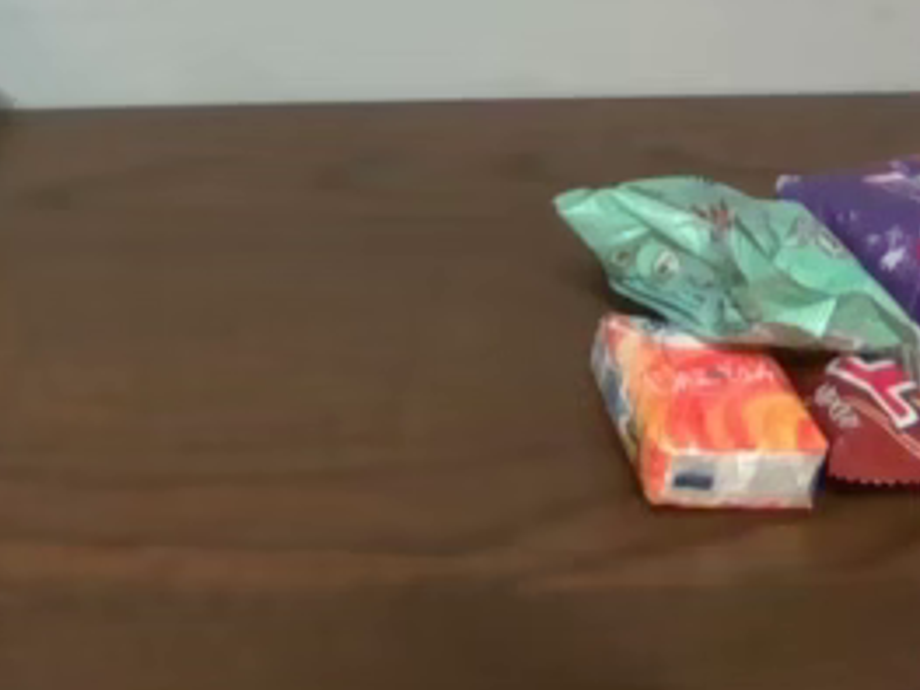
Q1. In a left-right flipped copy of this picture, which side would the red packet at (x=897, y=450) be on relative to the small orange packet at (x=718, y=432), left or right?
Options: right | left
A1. left

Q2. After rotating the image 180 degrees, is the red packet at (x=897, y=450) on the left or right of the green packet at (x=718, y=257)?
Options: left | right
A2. left

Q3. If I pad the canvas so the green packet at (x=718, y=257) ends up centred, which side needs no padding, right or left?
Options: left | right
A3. left

